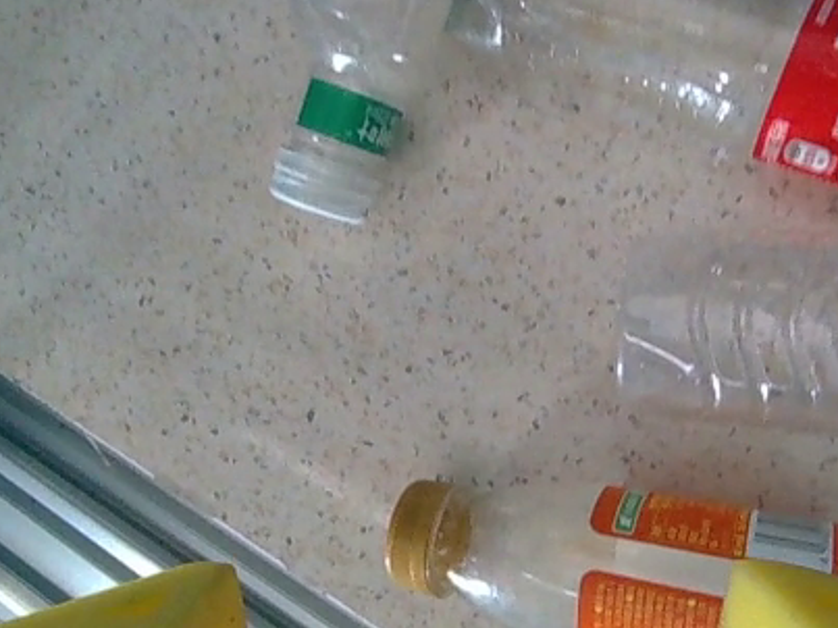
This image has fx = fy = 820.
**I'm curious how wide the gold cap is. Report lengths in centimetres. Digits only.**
2.9

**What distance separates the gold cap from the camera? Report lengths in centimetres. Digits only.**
28.2

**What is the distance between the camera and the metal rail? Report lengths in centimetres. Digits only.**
37.4

